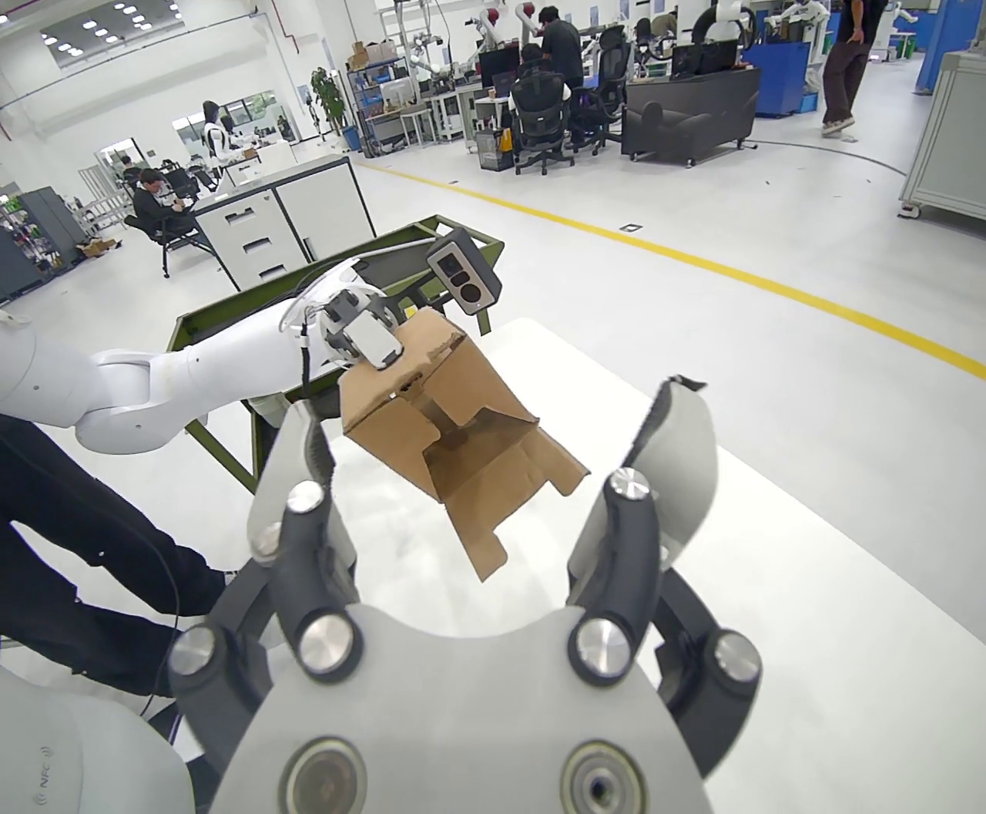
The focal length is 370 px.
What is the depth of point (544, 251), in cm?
260.8
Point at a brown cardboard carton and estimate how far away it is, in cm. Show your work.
Location: (419, 416)
Edges: (409, 481), (509, 389)
Size in pixels = √((509 - 409)² + (481 - 389)²) = 136 px
Physical size ≈ 7.7 cm
Distance from the camera = focal length × physical size / size in pixels = 370 × 7.7 / 136 = 20.9 cm
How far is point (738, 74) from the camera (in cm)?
285.2
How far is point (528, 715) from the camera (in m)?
0.050
